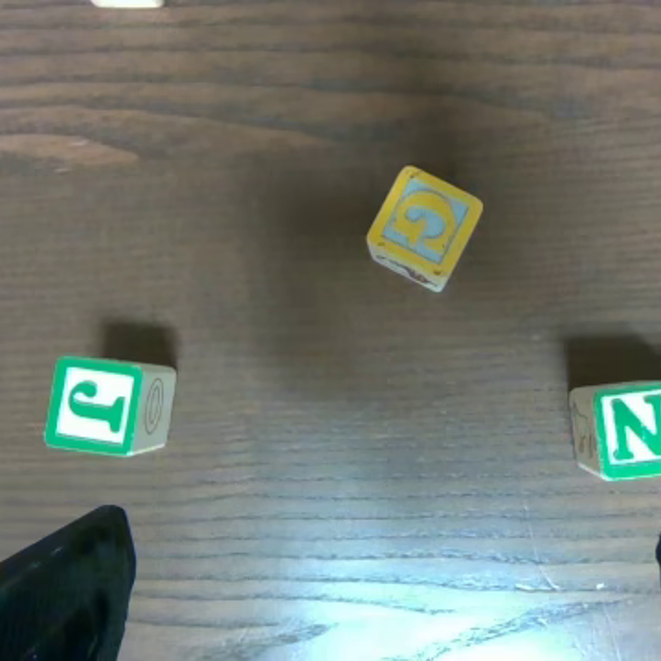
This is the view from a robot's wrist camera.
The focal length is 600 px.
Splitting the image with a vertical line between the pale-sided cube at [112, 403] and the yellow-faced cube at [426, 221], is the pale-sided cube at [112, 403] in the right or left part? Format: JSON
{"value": "left"}
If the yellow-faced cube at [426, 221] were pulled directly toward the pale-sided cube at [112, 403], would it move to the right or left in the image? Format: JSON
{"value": "left"}
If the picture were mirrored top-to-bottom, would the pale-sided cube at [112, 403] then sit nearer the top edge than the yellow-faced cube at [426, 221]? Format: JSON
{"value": "yes"}
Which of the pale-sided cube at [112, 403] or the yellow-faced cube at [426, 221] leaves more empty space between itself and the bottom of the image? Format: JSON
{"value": "the yellow-faced cube"}
